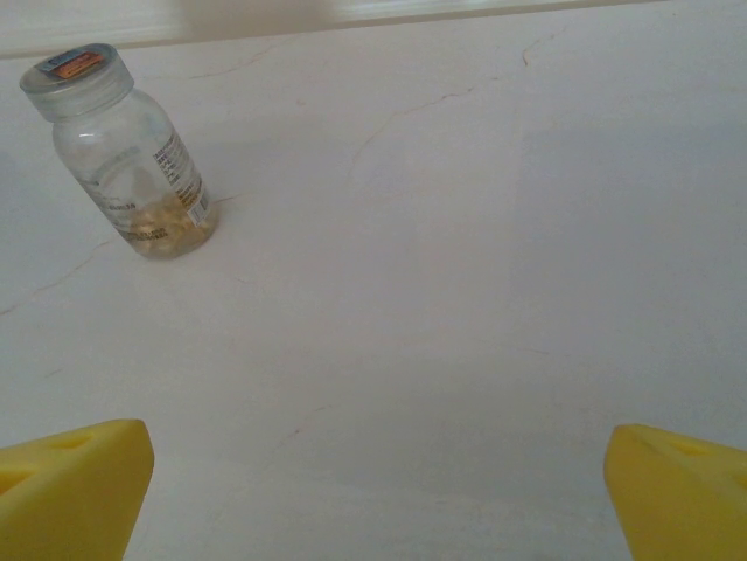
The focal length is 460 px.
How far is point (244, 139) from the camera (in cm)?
30.8
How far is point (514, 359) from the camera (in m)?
0.179
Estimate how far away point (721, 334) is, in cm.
17.2
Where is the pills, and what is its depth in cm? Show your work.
Location: (170, 228)
Endpoints: (160, 200), (184, 251)
Span in pixels = sqrt((184 - 160)^2 + (251 - 200)^2) = 56 px
Actual span ≈ 3.0 cm
Distance = focal length * actual span / span in pixels = 460 * 3.0 / 56 = 24.6 cm
